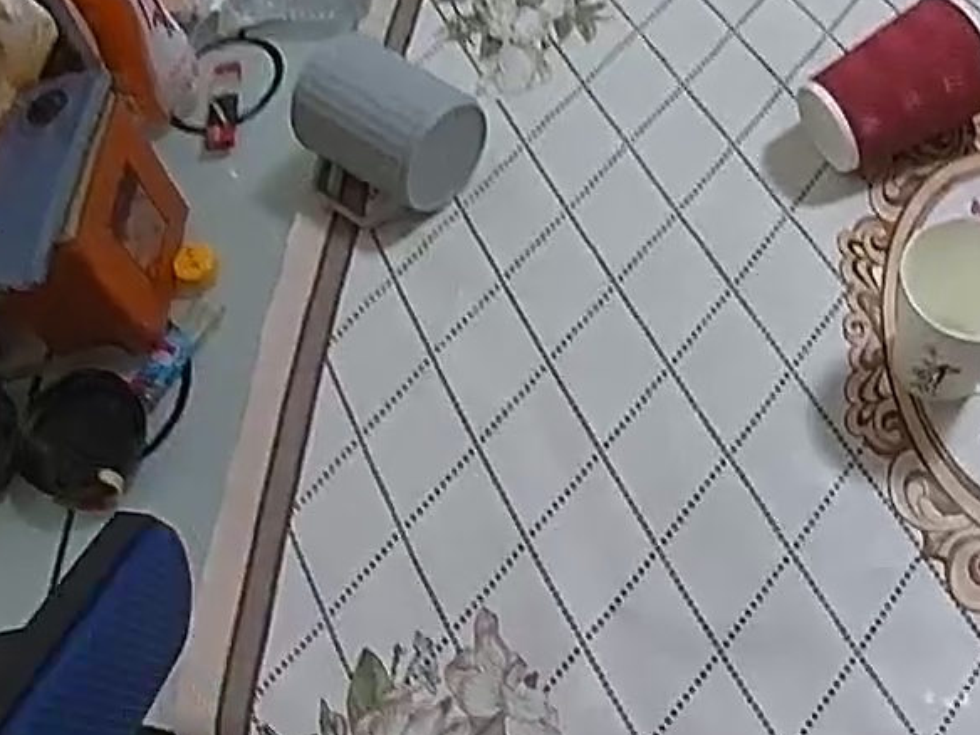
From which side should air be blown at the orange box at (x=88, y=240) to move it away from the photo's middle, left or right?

Right.

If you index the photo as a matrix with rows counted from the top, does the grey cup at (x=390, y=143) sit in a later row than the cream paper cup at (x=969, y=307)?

No.

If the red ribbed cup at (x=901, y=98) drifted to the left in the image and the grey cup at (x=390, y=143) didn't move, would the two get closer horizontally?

Yes.

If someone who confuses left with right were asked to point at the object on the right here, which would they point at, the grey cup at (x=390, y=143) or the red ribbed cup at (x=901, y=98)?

The grey cup.

